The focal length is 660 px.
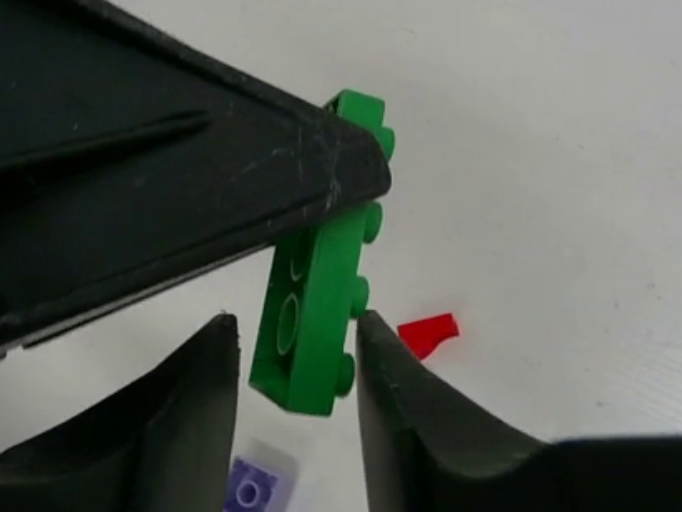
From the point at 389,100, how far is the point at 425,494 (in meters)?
0.421

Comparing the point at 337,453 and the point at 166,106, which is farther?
the point at 337,453

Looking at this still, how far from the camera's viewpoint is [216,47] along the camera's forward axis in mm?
523

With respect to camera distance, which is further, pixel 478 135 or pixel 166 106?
pixel 478 135

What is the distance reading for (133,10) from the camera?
1.892 ft

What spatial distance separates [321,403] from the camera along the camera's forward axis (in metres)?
0.124

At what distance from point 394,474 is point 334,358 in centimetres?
6.4

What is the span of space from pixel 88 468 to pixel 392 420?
39 mm

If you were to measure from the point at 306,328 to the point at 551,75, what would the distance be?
344 mm

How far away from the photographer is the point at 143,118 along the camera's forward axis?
0.353ft

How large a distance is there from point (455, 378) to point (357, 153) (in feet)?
0.849

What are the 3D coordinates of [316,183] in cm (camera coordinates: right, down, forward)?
(-0.5, -1.3, 11.8)

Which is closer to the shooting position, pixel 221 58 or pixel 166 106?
pixel 166 106

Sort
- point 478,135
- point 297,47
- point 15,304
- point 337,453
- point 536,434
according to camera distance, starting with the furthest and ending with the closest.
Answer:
point 297,47 > point 478,135 > point 337,453 > point 536,434 > point 15,304

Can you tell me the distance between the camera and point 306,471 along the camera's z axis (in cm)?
36.9

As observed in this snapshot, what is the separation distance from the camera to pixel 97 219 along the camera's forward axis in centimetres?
10.2

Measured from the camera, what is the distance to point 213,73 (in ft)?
0.369

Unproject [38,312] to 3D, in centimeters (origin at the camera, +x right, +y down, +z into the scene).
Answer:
(-4.3, 0.8, 9.2)

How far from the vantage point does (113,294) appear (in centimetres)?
9.7

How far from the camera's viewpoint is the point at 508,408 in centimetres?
34.6

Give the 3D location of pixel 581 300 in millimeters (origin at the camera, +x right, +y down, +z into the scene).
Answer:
(128, 24, 354)

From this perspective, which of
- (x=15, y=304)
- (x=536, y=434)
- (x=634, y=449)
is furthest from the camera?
(x=536, y=434)
